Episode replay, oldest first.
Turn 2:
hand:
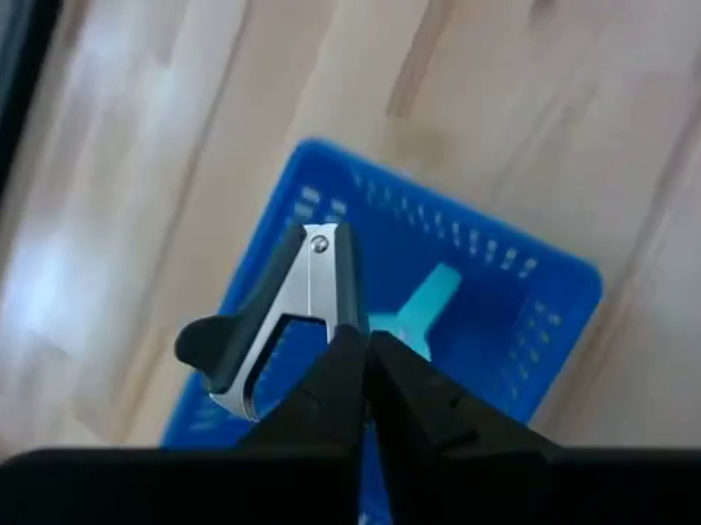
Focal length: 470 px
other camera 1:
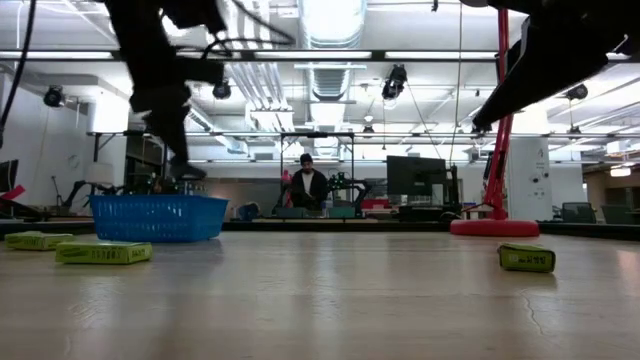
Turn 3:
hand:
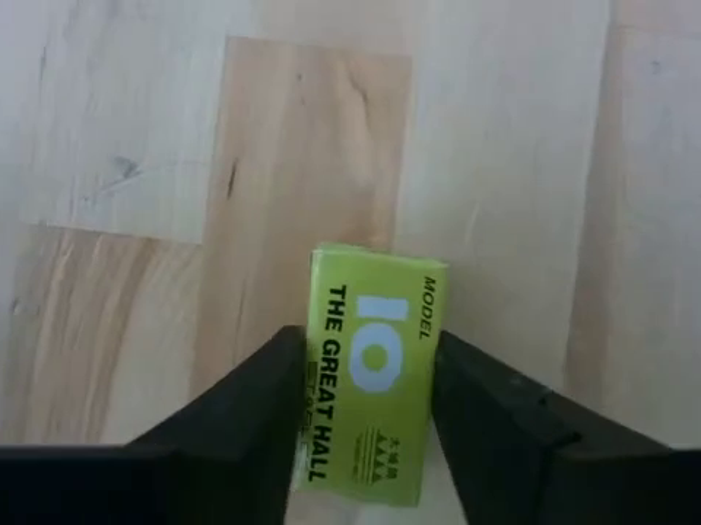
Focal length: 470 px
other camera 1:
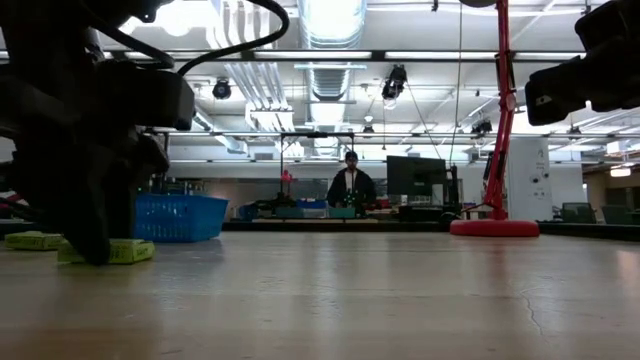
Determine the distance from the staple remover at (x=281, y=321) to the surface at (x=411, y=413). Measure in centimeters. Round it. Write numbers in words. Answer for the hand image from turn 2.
Seven centimetres

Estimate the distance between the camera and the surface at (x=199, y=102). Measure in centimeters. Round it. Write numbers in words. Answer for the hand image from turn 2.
Thirty-two centimetres

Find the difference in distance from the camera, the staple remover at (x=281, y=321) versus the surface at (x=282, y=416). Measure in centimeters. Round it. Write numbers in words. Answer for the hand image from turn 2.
Seven centimetres

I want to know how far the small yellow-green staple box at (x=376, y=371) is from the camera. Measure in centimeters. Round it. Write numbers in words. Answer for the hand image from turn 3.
Nine centimetres

